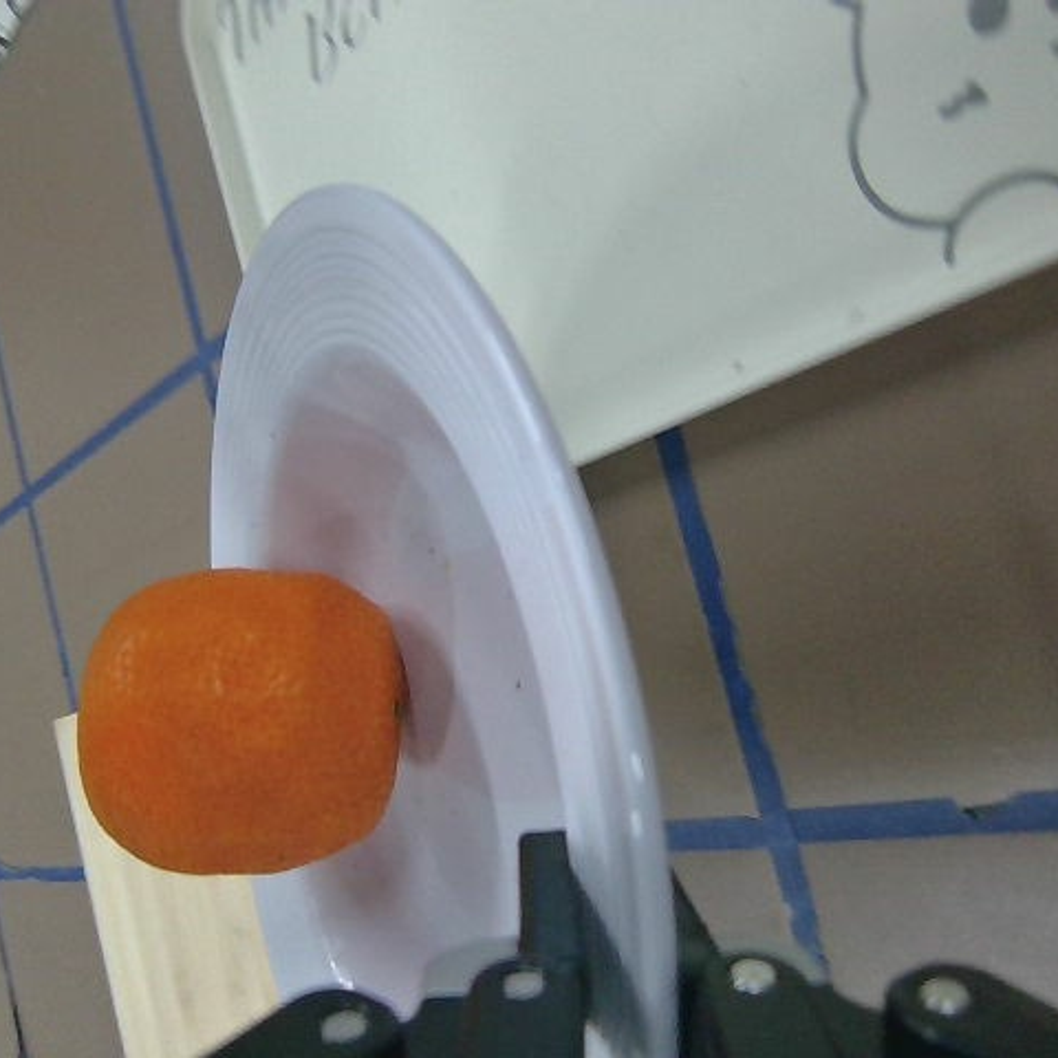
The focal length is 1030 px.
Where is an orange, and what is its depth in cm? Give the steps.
Location: (243, 693)
Endpoints: (78, 720), (397, 720)
Size in pixels = 397 − 78 = 319 px
Real size ≈ 7.5 cm
Depth = focal length × real size / size in pixels = 1030 × 7.5 / 319 = 24.2 cm
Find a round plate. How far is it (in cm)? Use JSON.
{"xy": [391, 461], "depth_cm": 20.3}
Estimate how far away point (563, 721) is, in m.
0.133
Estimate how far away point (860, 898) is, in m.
0.282
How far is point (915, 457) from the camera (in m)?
0.258
